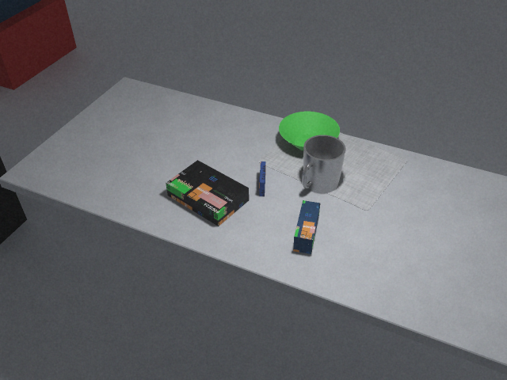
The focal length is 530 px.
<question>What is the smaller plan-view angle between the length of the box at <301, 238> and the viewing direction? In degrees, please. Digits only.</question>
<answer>14</answer>
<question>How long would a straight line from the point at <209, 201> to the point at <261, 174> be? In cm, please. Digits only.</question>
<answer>13.9</answer>
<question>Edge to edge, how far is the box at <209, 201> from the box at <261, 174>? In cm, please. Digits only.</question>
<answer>2.6</answer>
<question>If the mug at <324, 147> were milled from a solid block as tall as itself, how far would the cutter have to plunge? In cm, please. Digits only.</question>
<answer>9.7</answer>
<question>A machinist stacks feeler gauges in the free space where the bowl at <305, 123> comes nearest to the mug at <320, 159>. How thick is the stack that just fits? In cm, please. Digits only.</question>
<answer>2.4</answer>
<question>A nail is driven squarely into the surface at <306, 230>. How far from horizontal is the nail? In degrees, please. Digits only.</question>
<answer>90</answer>
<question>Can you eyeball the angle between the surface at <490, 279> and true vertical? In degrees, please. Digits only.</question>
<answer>90</answer>
